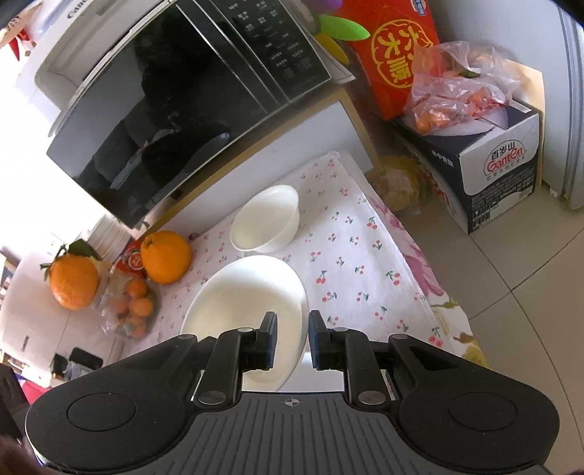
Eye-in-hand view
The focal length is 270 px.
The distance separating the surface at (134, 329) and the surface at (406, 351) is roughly 48.9 cm.
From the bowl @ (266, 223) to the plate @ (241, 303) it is 23.9 cm.
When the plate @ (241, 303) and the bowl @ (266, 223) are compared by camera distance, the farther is the bowl.
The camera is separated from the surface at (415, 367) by 6.4 cm.
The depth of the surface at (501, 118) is 36.8 cm.
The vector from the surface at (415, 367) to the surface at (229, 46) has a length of 40.0 cm.
